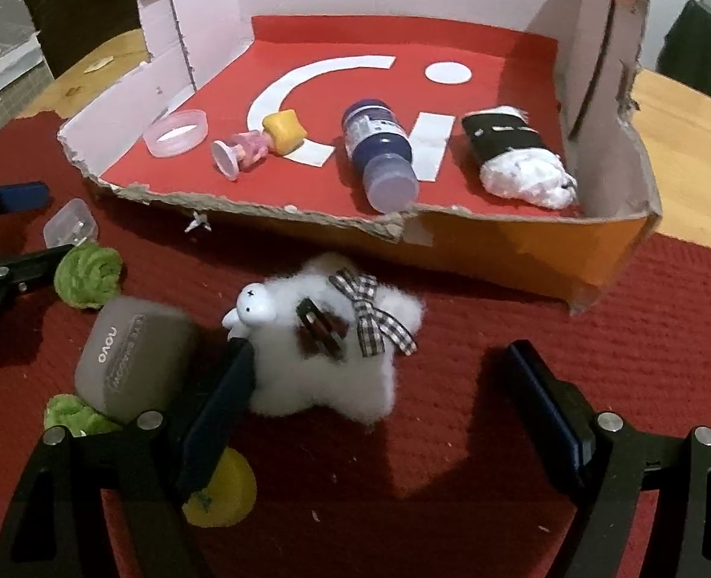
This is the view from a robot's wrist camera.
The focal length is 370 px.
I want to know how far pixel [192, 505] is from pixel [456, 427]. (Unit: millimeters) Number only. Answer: 78
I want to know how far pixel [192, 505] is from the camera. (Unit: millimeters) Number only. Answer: 84
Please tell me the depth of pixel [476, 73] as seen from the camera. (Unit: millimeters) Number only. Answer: 187
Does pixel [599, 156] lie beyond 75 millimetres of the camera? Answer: Yep.
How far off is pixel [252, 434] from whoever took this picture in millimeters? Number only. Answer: 103
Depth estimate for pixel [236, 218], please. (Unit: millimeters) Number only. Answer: 101
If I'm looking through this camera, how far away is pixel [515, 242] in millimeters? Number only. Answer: 82
